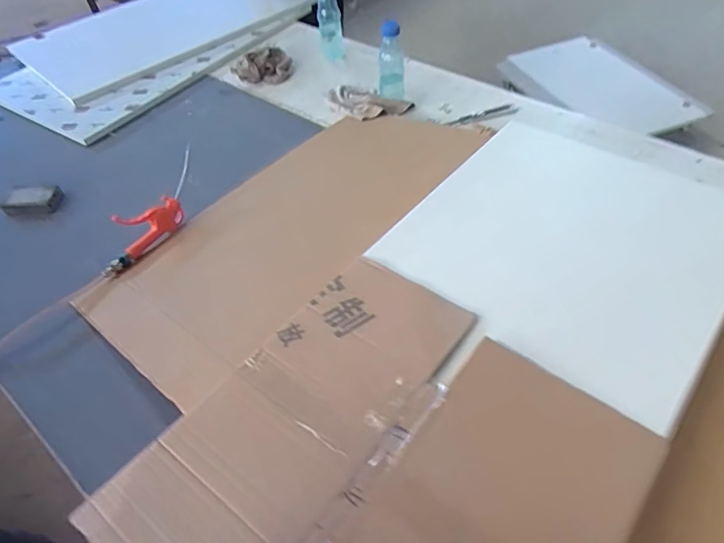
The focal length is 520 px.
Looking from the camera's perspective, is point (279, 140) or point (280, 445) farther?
point (279, 140)

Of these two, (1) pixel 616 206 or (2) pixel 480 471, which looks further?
(1) pixel 616 206

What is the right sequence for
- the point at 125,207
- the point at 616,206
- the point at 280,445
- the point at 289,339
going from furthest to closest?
the point at 125,207
the point at 616,206
the point at 289,339
the point at 280,445

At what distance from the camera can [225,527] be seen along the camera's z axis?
0.528 metres

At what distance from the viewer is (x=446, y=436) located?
22.61 inches

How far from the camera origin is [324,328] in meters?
0.681

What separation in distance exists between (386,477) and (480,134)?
2.488 feet

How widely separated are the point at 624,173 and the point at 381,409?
0.611 m

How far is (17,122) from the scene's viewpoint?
1326 millimetres

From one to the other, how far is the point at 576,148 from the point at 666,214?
185mm

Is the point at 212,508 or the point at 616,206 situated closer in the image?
the point at 212,508

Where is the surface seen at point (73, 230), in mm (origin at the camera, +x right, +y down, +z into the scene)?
(-689, -98, 1249)

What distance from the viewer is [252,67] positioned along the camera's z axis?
4.505ft

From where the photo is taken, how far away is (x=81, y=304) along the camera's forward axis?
35.86 inches

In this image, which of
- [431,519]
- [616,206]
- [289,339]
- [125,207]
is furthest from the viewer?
[125,207]

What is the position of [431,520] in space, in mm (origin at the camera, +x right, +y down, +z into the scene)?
(69, 246, 517)

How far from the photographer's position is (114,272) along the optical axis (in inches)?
37.31

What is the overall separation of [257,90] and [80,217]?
0.540 meters

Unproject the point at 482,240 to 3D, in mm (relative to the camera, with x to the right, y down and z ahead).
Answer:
(217, -56, 942)

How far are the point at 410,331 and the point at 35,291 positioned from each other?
1.077m

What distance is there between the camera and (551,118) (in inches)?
48.82

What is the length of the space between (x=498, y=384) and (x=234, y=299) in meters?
0.437

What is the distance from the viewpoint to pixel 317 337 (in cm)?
67.3
